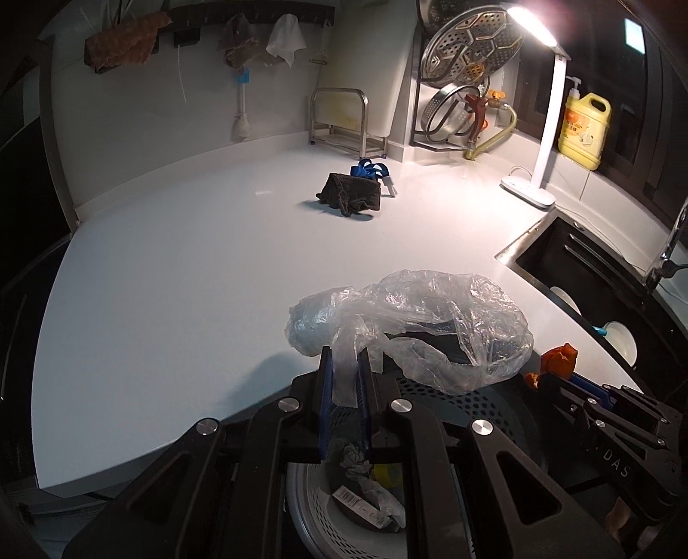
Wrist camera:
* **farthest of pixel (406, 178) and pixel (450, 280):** Pixel (406, 178)
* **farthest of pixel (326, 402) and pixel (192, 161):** Pixel (192, 161)
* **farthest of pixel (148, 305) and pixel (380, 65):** Pixel (380, 65)
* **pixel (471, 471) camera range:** 5.2 centimetres
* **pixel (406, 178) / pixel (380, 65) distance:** 26.4 centimetres
